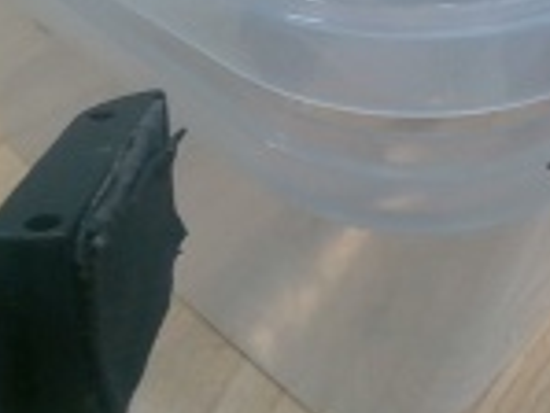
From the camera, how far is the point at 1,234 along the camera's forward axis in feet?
0.25

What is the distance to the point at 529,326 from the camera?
7.48 inches

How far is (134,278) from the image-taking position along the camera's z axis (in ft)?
0.28

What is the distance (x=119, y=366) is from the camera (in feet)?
0.27

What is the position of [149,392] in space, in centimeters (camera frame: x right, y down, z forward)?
(-2.9, 4.3, 19.3)

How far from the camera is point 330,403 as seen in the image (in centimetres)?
17.9

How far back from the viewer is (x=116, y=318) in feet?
0.27

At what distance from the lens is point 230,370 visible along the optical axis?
194 millimetres

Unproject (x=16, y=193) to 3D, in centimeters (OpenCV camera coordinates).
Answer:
(-2.6, -0.1, 8.4)

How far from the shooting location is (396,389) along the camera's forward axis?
0.17 metres

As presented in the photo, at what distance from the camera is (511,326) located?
17.5 centimetres

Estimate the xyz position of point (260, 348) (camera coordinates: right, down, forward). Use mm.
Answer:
(-3, 32, 186)
